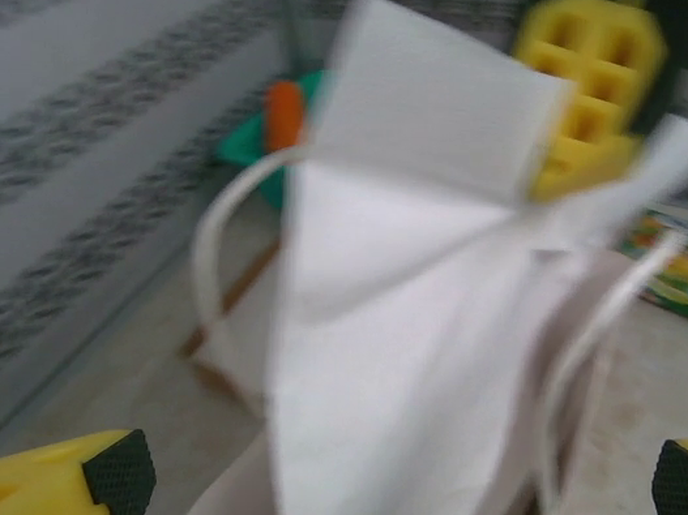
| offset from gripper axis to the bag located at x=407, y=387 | 0.2 cm to the right; 2.7 cm down. |
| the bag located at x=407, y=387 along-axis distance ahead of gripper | 5.6 cm. |
